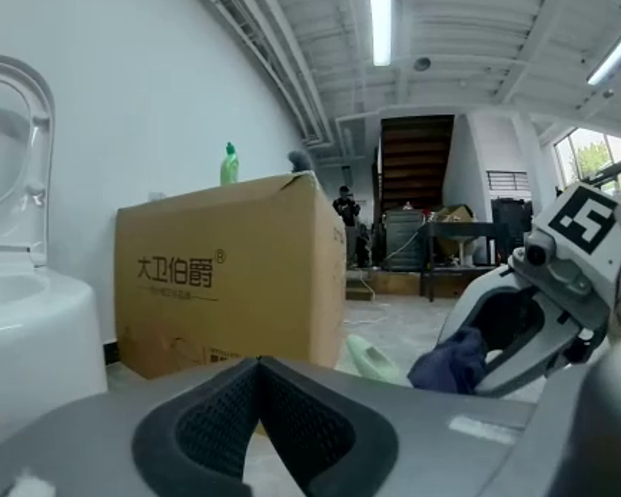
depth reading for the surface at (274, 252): 18.6 inches.
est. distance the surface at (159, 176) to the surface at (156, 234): 19.8 inches.
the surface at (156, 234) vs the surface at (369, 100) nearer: The surface at (156, 234).
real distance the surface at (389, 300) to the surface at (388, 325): 39.5 inches.
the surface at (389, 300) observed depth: 95.4 inches.
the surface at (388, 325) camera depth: 58.3 inches.
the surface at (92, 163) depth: 20.9 inches.
